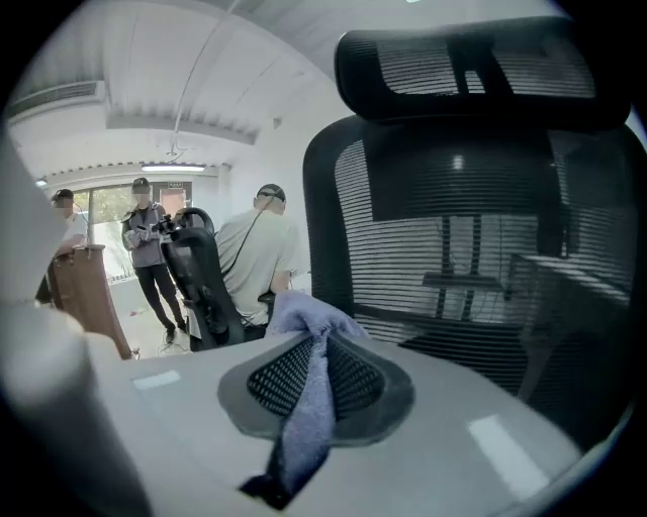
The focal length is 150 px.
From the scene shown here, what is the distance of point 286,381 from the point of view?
0.236ft

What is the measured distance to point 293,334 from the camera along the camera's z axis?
0.317ft

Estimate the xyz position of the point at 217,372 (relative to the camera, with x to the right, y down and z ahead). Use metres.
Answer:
(-0.043, 0.048, 0.045)

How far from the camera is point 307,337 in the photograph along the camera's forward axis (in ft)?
0.32

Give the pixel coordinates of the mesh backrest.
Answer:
(466,251)

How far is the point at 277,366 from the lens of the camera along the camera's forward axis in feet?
0.22

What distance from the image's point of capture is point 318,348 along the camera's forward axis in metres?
0.10

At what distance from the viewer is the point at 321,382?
3.55 inches

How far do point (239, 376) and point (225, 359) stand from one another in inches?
0.58

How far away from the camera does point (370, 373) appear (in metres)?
0.06

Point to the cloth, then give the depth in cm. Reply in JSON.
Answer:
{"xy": [308, 384], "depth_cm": 9.0}

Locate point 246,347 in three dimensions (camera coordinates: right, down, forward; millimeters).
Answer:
(-42, 51, 70)

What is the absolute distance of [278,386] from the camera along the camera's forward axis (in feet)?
0.21
